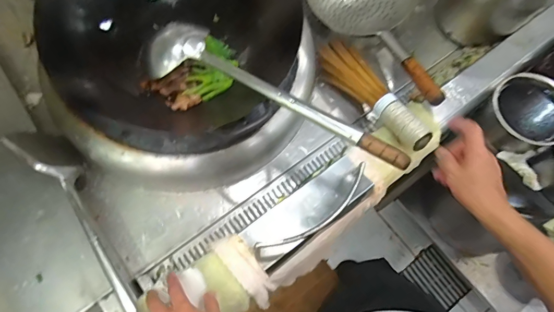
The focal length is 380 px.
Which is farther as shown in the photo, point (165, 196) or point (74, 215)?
point (165, 196)

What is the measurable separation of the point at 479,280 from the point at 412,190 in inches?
13.69

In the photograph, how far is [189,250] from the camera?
70.8 centimetres

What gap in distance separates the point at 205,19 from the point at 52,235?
19.28 inches

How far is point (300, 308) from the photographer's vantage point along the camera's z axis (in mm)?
1351

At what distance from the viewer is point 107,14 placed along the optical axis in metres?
0.668

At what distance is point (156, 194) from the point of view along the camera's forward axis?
73.3cm

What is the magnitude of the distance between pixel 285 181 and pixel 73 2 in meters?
0.483

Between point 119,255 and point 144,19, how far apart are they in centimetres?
44.7

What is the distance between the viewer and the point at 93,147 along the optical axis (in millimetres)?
682

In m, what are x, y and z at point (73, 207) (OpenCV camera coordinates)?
(-0.349, 0.089, 0.645)

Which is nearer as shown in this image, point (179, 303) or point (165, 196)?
point (179, 303)

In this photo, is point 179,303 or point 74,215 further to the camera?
point 74,215

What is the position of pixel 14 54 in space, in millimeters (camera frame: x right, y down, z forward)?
(-567, -220, 814)

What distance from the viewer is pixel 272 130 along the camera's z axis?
76.3 cm

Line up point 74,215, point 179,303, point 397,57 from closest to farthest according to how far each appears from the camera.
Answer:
1. point 179,303
2. point 74,215
3. point 397,57

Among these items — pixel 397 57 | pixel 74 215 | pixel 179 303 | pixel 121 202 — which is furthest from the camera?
pixel 397 57

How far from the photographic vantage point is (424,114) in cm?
75.1

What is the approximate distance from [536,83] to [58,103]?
3.075ft

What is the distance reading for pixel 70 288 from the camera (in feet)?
2.054

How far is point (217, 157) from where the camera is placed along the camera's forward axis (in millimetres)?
693

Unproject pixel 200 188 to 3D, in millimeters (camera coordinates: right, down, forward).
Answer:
(-151, 64, 741)

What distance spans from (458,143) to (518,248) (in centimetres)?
16.5
